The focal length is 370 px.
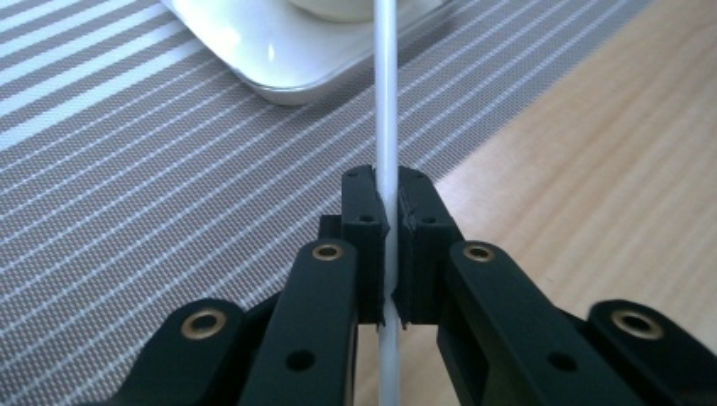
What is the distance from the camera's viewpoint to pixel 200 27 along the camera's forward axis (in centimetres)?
21.7

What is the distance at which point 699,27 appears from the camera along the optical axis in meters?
0.23

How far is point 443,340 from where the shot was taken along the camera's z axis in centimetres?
8.1

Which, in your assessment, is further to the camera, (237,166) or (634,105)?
(634,105)

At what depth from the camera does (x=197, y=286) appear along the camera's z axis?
148 mm

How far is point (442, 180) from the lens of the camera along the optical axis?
0.568 ft

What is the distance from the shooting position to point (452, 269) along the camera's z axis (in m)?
0.07

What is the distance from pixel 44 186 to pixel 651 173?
288mm

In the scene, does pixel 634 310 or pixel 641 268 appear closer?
pixel 634 310

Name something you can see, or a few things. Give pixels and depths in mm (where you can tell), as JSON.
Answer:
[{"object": "plate", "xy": [278, 60], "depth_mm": 205}, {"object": "stick", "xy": [386, 102]}]

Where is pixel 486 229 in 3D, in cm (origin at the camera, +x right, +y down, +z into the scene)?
(5.6, 1.1, 16.2)

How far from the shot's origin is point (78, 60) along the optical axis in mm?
207

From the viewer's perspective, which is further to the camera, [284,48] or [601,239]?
[284,48]

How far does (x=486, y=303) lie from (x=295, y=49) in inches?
7.45

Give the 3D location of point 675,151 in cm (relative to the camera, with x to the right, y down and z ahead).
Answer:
(15.9, -2.6, 18.3)

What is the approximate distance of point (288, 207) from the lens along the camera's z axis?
0.17 m

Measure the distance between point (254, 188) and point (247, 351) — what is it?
11.6 centimetres

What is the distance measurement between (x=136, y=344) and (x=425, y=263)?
121 millimetres
